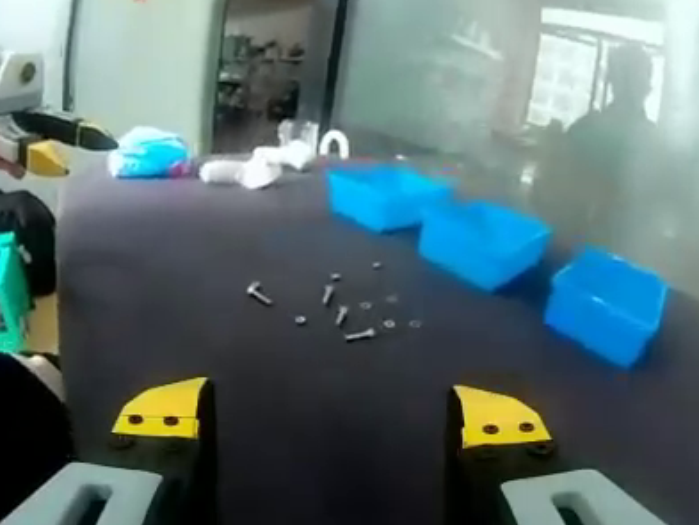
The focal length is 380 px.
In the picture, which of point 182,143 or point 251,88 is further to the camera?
point 251,88

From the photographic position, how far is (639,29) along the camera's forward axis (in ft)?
1.241

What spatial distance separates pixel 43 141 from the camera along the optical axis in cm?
24.2

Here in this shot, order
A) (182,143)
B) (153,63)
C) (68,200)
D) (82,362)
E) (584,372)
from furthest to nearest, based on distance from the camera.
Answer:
1. (153,63)
2. (182,143)
3. (68,200)
4. (584,372)
5. (82,362)

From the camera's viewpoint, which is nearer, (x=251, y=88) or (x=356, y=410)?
(x=356, y=410)

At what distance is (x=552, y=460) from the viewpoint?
6.9cm

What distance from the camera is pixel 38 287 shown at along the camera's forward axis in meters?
1.211

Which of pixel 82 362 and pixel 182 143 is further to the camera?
pixel 182 143

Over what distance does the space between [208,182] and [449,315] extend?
43.3cm

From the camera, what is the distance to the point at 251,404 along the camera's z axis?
0.711 feet

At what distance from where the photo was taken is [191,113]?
62.63 inches

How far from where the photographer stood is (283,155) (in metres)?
0.724

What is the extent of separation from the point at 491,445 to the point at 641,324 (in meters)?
0.287

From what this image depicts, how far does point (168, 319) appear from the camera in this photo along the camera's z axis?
269mm

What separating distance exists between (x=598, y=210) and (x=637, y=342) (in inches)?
14.01

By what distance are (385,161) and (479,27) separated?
0.391m

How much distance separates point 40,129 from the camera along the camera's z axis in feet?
0.910

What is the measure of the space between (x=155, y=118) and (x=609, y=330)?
1.827m

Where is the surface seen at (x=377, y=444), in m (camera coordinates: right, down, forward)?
(0.017, 0.108, 0.205)

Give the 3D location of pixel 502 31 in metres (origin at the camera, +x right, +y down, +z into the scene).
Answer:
(0.297, -0.425, 0.571)

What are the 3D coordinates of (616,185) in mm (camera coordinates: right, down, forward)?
(443, -109, 501)

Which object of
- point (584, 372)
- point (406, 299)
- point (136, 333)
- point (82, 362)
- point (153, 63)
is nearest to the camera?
point (82, 362)

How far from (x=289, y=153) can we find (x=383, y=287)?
1.493 ft
